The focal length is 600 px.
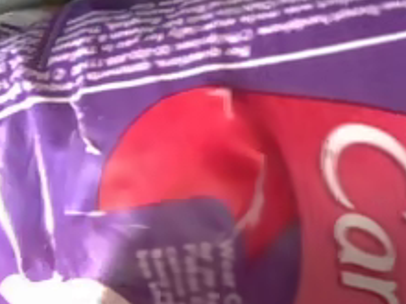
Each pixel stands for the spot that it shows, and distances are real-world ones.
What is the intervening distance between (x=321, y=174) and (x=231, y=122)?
0.01 meters

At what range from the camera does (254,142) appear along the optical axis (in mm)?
66

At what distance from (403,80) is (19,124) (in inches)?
1.89

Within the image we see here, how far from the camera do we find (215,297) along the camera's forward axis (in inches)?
2.70

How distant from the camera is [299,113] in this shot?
66 millimetres

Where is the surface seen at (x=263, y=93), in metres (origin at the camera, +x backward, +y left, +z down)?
(-0.067, -0.007, -0.007)

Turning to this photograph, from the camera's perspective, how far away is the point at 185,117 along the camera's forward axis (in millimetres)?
69

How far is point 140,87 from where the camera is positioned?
73mm

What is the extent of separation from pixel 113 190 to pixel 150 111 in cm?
1.0

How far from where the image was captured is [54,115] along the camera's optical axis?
3.06 inches

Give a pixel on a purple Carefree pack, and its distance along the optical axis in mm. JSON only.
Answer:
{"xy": [298, 161], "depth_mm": 65}

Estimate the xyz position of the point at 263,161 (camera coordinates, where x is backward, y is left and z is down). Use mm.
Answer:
(-66, -7, 1)

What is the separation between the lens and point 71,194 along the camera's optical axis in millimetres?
75

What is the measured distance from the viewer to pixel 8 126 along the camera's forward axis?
0.08 m
